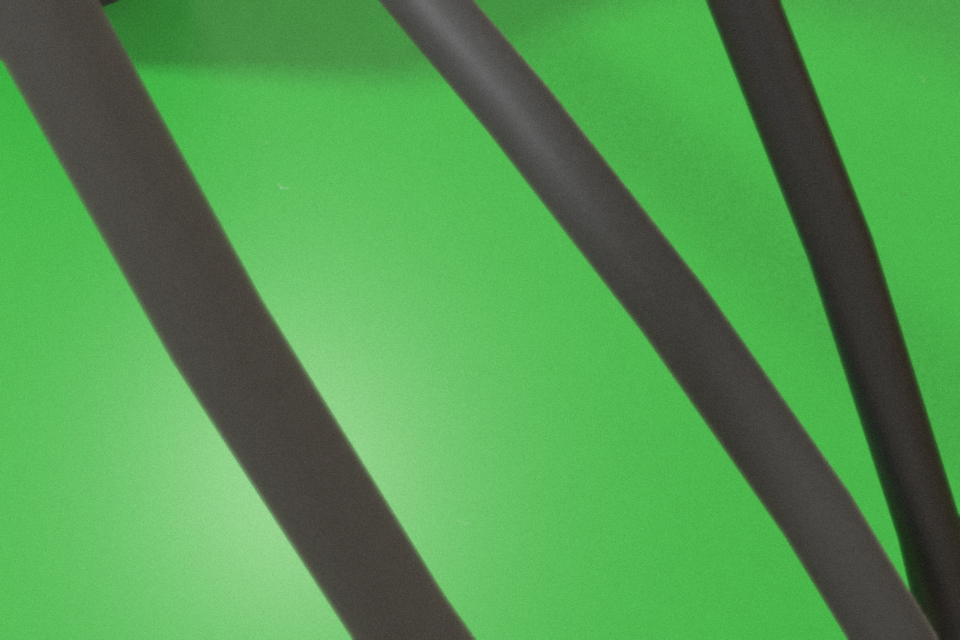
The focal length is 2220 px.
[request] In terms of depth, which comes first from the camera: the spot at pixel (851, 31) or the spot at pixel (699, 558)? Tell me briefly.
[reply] the spot at pixel (699, 558)
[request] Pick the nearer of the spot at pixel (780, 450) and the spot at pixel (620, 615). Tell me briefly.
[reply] The spot at pixel (780, 450), it seems.
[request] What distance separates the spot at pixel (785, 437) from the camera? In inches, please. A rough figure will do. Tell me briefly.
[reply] Approximately 9 inches.
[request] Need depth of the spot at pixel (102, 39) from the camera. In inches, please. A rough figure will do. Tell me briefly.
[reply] 8 inches or so.
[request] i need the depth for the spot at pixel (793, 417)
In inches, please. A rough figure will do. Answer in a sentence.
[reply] The camera is 9 inches from the spot at pixel (793, 417).
